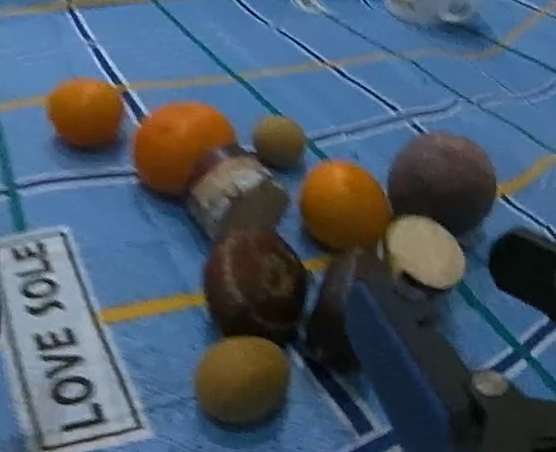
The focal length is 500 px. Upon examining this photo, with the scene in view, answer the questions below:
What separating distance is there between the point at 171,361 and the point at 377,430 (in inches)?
2.77

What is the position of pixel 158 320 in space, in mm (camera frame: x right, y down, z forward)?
(-40, 33, 165)

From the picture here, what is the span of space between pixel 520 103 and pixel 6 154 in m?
0.365

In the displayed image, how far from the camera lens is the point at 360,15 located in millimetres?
459

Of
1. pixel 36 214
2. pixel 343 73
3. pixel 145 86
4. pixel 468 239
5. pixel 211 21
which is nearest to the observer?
pixel 36 214

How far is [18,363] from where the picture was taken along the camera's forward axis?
14.0 cm

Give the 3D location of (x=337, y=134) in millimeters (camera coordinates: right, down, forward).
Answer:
(34, -51, 277)

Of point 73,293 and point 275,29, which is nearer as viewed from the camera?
point 73,293

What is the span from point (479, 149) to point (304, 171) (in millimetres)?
89

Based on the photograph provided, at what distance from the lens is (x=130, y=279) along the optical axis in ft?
0.577

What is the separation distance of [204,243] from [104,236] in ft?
0.133

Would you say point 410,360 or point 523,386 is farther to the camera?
point 523,386

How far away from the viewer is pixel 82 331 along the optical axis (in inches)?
6.10

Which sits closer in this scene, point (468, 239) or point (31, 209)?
point (31, 209)

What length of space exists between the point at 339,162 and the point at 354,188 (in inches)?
0.58

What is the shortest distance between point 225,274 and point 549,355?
0.139m

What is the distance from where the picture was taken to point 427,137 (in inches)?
8.12

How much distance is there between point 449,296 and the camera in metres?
0.197

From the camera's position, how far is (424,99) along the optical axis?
32.5 cm

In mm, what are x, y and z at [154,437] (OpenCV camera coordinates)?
(-33, 64, 135)

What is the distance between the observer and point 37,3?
0.351 metres

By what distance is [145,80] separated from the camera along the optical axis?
0.289 metres

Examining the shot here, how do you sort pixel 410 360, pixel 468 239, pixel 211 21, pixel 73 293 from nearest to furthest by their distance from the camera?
1. pixel 410 360
2. pixel 73 293
3. pixel 468 239
4. pixel 211 21
